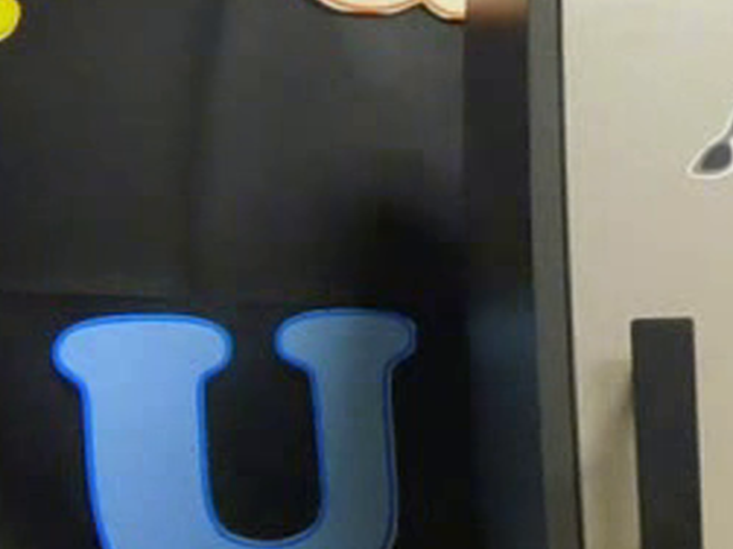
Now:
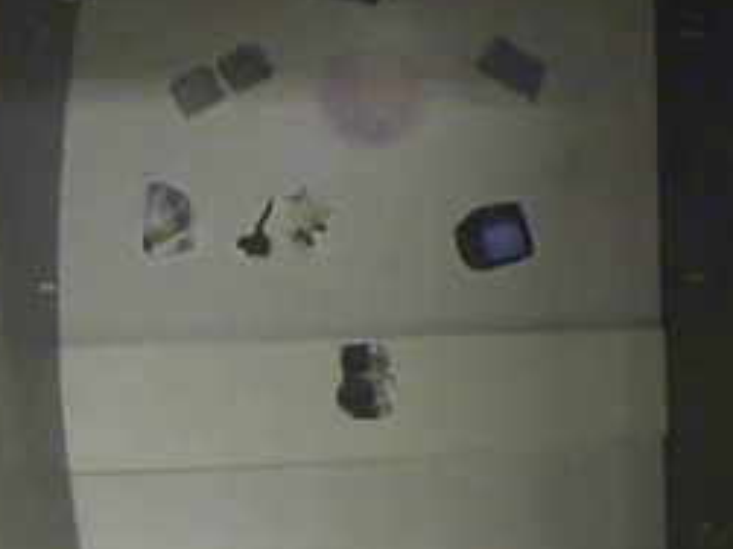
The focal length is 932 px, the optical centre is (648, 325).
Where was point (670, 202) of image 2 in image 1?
out of view
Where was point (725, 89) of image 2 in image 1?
out of view
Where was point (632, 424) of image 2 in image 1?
out of view
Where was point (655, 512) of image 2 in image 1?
out of view
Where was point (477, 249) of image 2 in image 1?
out of view
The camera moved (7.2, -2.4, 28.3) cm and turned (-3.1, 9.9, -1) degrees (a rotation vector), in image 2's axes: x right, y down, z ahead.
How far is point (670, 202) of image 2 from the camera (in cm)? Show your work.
Match in image 1: out of view, so can't triangulate
Depth: about 57.1 cm
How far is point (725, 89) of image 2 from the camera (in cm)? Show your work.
Match in image 1: out of view, so can't triangulate
Depth: about 50.2 cm
